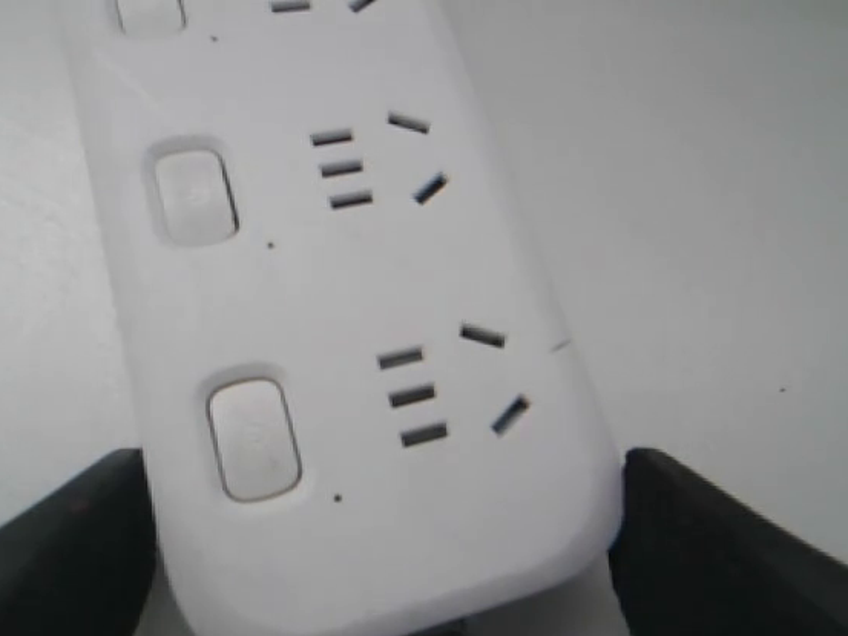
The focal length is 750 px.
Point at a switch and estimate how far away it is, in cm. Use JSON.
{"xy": [252, 439], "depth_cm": 9.9}
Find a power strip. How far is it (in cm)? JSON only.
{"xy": [353, 290], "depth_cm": 10.8}
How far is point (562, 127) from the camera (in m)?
0.170
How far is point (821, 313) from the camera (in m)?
0.161
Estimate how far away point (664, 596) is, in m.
0.104
